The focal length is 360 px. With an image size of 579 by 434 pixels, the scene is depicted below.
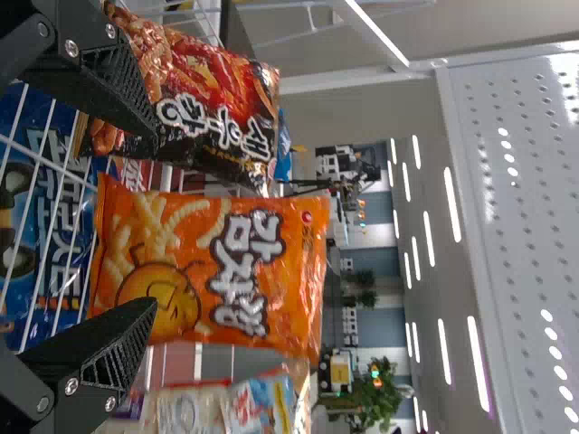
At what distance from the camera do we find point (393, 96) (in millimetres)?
2059

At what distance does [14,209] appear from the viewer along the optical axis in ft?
1.11

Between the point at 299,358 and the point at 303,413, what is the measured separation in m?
0.05

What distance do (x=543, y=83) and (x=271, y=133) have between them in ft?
1.01

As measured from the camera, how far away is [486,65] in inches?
16.25

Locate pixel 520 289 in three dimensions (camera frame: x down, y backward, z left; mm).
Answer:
(70, -330, -212)

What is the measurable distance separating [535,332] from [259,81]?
1.249ft

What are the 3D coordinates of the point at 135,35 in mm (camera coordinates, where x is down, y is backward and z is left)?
(-170, -335, 150)

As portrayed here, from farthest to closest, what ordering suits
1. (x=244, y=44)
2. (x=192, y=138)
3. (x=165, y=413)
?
(x=244, y=44) → (x=192, y=138) → (x=165, y=413)

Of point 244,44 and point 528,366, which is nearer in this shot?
point 528,366

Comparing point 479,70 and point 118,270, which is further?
point 479,70

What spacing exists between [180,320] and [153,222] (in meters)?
0.09

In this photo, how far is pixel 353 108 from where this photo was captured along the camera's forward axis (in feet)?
7.06

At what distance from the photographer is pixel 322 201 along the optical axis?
15.05 inches

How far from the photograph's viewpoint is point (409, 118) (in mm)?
2255

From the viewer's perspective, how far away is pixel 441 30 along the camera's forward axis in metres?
1.75

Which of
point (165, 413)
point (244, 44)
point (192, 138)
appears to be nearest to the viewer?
point (165, 413)

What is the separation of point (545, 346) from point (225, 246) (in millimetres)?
297

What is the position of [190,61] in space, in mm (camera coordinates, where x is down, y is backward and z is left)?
(-157, -362, 105)

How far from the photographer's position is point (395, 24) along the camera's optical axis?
1.79 metres

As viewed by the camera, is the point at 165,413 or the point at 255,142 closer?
the point at 165,413

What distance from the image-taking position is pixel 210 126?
358 millimetres
